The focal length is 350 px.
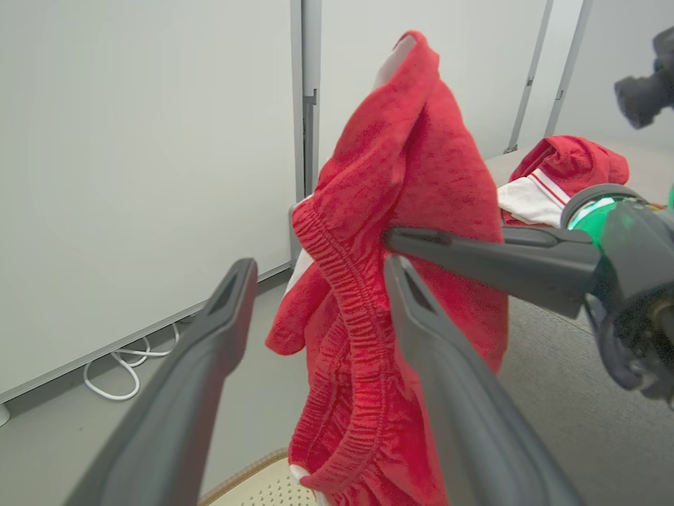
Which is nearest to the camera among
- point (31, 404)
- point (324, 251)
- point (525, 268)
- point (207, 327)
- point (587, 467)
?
point (207, 327)

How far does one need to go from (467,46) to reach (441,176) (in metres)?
1.108

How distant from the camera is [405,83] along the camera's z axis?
12.7 centimetres

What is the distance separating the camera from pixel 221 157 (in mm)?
670

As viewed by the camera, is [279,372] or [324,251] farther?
[279,372]

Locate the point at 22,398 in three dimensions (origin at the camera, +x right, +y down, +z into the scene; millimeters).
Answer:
(-624, 291, 646)

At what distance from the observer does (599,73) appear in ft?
3.826

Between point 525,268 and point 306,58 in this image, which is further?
point 306,58

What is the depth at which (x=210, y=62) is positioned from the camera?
583mm

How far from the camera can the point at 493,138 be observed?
134.2cm

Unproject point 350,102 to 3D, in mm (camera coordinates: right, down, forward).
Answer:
(34, -369, 826)

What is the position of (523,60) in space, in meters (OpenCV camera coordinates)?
(0.692, -0.716, 1.230)

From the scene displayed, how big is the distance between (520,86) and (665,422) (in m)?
1.336

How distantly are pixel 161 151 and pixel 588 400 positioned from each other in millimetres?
704

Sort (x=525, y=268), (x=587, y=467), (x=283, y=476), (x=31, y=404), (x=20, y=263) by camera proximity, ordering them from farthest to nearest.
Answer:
1. (x=31, y=404)
2. (x=20, y=263)
3. (x=283, y=476)
4. (x=587, y=467)
5. (x=525, y=268)

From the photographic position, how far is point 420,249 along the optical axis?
5.72 inches

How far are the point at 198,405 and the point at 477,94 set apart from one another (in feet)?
4.322

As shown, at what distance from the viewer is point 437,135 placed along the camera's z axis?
5.23 inches

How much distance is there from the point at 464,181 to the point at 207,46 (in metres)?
0.608

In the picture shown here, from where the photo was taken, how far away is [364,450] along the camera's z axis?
163 mm

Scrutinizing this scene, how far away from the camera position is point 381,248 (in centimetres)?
15.8

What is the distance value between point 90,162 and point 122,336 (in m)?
0.355

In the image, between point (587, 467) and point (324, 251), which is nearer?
point (324, 251)
